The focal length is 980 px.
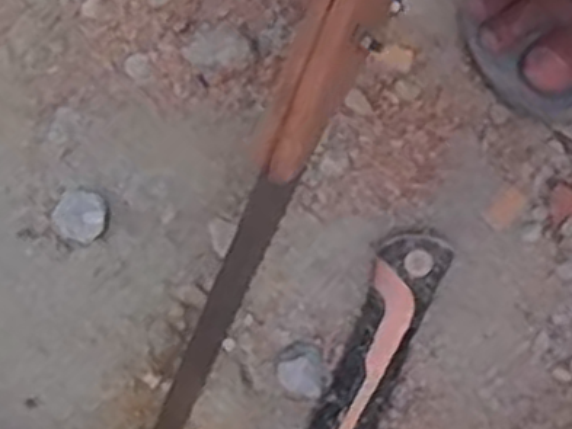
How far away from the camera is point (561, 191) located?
50.3 centimetres

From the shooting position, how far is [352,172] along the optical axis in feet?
1.691

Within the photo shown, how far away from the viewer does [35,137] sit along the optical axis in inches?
20.24

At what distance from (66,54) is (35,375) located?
174 mm

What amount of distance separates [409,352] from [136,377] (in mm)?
131

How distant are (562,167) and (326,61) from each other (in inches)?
7.24

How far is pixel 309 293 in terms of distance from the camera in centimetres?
48.9

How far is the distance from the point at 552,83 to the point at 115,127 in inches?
8.98

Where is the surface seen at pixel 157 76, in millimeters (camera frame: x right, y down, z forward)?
(-68, -74, 528)

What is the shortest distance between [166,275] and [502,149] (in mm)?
186

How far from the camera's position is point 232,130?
518mm

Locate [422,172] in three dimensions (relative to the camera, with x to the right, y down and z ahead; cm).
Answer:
(7.2, -2.2, 51.4)

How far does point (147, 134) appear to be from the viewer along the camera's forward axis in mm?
518

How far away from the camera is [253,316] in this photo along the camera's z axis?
0.486 metres

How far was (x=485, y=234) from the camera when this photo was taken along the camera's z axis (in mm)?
494

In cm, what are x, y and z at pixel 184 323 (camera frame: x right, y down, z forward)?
(-4.9, 5.3, 47.8)

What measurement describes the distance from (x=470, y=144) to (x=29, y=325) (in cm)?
24.2

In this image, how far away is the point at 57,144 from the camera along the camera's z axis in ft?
1.678
